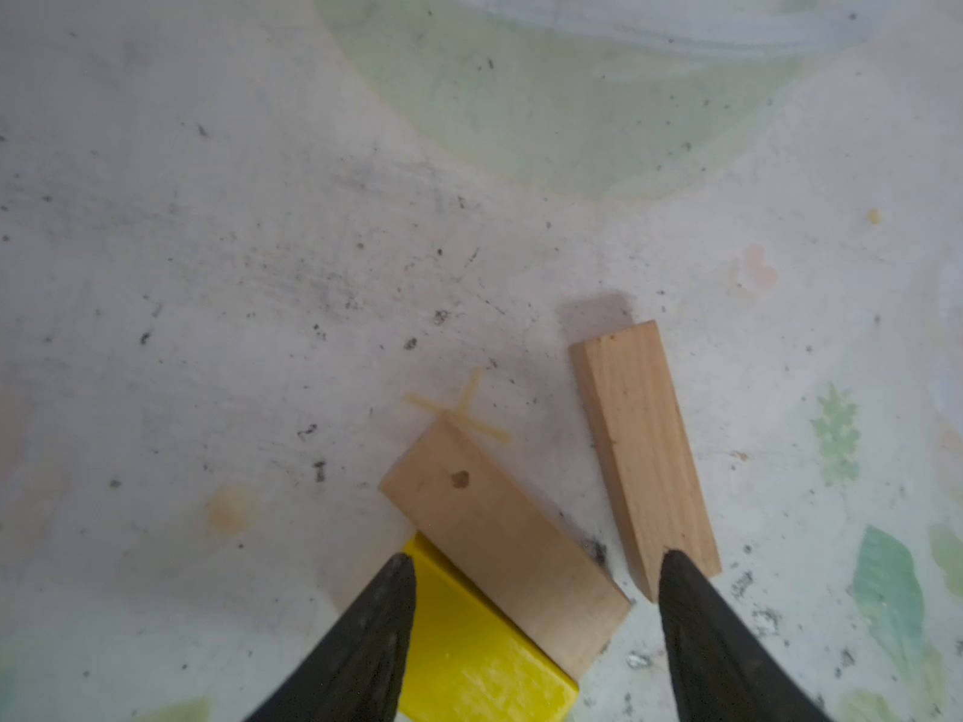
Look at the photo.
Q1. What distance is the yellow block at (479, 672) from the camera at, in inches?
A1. 4 in

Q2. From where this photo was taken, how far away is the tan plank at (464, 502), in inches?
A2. 4 in

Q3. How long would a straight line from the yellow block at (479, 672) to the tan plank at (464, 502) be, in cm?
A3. 4 cm

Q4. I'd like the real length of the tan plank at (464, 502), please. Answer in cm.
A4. 8 cm

